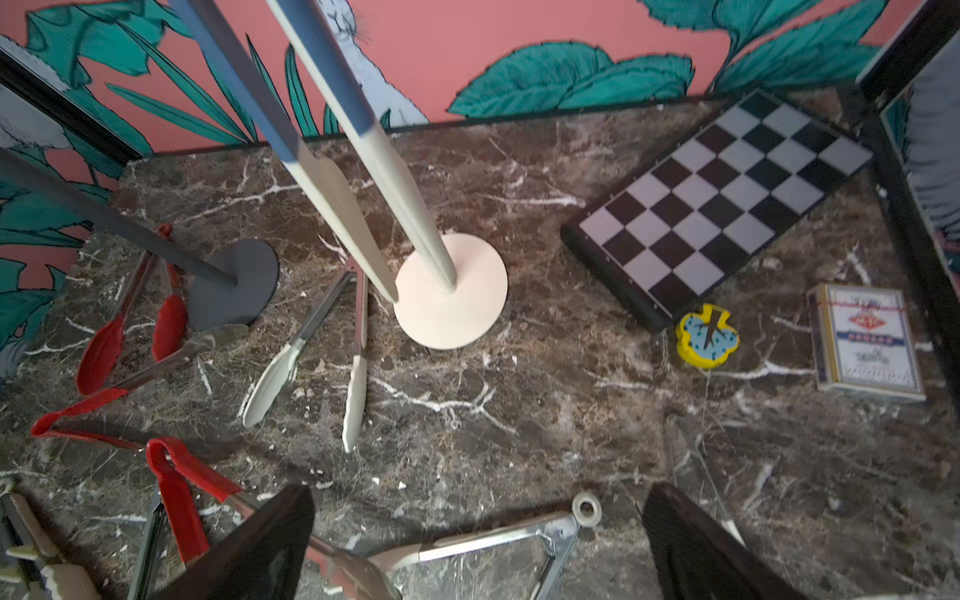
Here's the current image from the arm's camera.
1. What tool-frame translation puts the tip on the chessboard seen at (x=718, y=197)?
247 millimetres right, 29 millimetres up, 297 millimetres forward
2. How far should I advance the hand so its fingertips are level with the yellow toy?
209 millimetres
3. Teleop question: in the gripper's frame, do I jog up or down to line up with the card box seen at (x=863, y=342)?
down
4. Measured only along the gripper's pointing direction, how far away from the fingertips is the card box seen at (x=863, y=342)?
185 millimetres
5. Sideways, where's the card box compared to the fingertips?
330 millimetres right
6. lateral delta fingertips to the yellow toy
214 millimetres right
